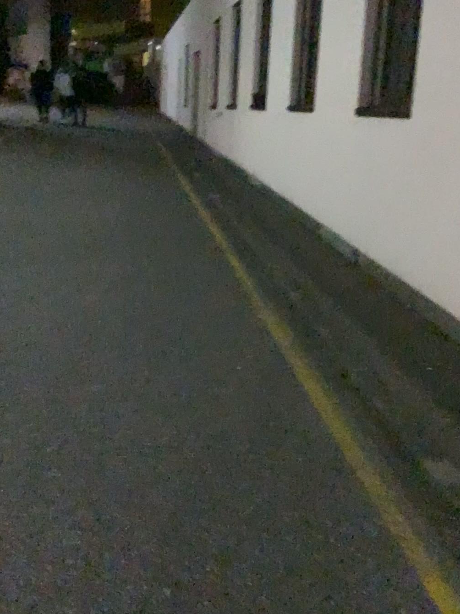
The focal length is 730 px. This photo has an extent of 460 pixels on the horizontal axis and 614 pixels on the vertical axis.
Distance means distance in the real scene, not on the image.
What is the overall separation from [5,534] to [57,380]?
1.15 metres

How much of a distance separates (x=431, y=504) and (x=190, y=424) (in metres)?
1.01

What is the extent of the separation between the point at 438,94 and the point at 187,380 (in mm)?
2402

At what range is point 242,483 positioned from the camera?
105 inches

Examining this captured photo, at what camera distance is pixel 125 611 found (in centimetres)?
200

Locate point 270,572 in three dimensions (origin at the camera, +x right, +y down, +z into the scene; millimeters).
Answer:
(118, 773, 2194)

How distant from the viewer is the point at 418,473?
2796 mm

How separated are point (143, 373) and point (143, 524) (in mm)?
1221

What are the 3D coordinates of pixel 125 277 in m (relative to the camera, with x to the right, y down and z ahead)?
(-0.70, -0.20, 4.99)

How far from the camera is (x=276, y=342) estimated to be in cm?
409

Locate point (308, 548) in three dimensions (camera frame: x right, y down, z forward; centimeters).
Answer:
(24, 75, 232)

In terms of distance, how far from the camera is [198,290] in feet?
16.0

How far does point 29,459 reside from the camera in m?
2.68

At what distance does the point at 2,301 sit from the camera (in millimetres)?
4308

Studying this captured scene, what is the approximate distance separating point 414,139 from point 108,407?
9.35 feet

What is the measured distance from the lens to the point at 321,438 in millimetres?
3038

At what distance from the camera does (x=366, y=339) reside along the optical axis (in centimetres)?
417
